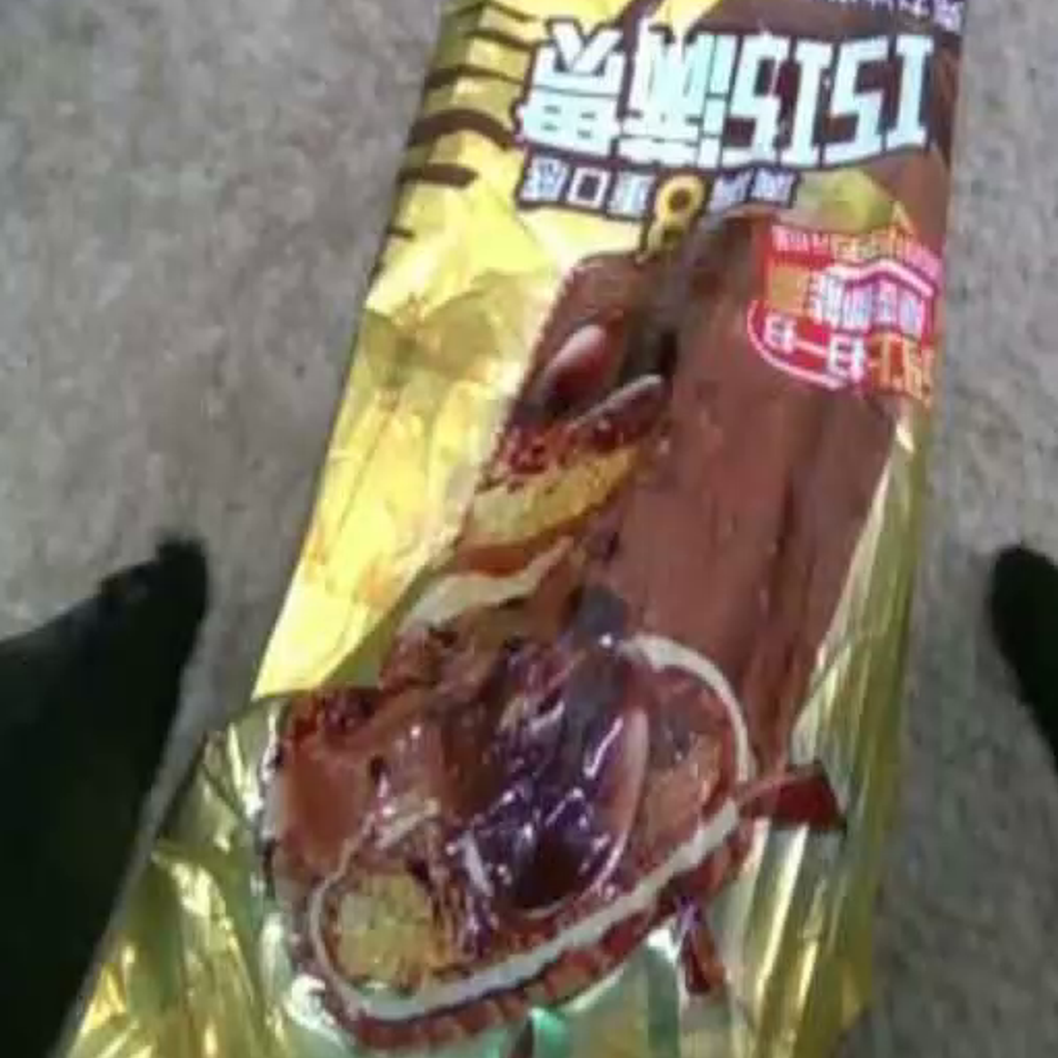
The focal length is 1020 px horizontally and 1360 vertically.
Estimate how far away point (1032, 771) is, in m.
0.12
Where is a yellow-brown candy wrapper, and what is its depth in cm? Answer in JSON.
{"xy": [493, 936], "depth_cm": 10.2}
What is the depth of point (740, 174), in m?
0.13
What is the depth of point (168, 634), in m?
0.12
